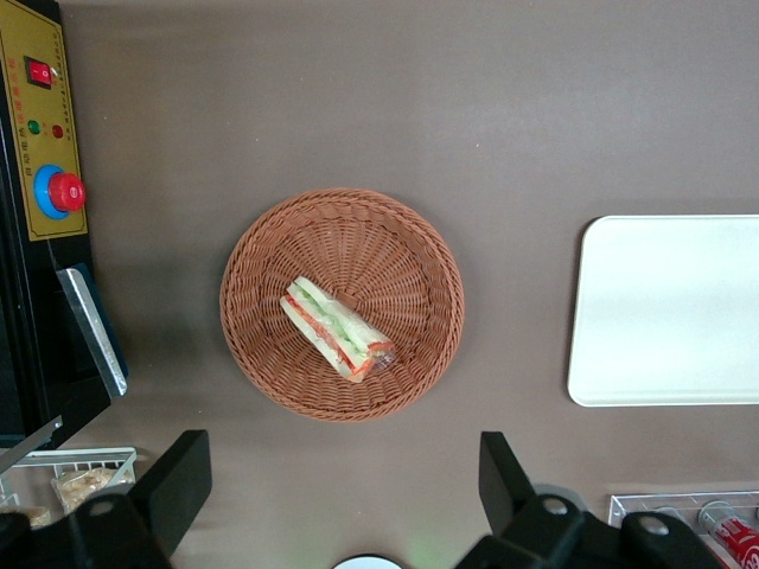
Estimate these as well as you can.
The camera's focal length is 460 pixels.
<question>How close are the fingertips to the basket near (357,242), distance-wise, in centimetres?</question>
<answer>Approximately 42.1 centimetres</answer>
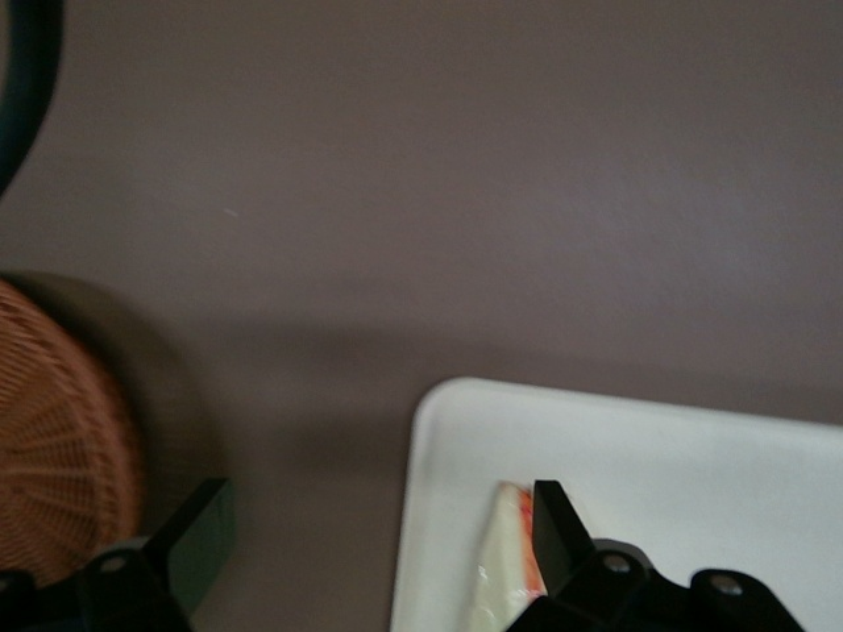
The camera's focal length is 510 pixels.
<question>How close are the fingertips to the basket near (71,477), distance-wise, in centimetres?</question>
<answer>Approximately 29.5 centimetres</answer>
